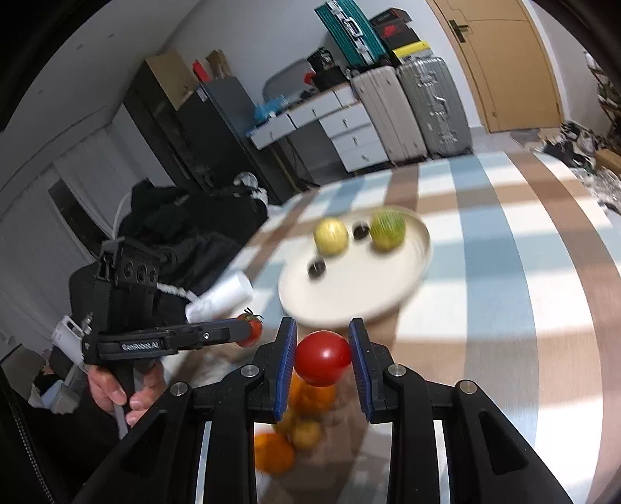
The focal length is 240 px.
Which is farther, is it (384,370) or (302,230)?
(302,230)

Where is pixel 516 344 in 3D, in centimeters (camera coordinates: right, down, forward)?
(16.4, 6.4, 14.3)

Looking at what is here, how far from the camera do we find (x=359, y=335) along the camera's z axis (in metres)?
0.105

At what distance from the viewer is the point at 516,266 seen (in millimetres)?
191

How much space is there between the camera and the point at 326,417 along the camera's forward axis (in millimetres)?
184

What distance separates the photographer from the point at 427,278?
0.248 meters

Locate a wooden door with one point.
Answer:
[500, 65]

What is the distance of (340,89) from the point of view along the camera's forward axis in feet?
4.910

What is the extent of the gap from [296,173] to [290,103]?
79.4 centimetres

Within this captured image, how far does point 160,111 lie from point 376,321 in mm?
3220

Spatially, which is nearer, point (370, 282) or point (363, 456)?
point (363, 456)

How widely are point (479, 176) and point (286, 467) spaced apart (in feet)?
1.629

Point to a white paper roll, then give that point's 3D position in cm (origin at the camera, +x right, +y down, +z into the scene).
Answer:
[223,296], at (-16.6, 4.8, 37.6)

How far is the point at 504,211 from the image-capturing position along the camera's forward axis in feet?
0.825

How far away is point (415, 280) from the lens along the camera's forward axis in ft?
0.740

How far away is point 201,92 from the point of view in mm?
1564

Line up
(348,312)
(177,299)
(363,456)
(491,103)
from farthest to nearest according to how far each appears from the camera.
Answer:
(491,103) → (177,299) → (348,312) → (363,456)

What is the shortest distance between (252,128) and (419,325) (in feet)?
7.785

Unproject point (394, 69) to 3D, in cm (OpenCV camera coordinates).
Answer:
(55.5, -152.8, 128.5)
